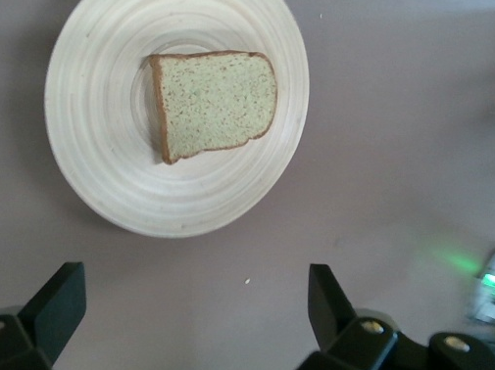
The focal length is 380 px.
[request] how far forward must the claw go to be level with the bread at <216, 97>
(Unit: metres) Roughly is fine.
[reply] roughly 0.26 metres
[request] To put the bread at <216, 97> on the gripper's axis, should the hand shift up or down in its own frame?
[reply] up
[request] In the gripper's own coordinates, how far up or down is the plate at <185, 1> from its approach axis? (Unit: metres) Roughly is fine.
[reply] 0.19 metres up
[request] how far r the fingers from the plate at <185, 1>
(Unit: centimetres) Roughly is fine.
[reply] roughly 30 centimetres
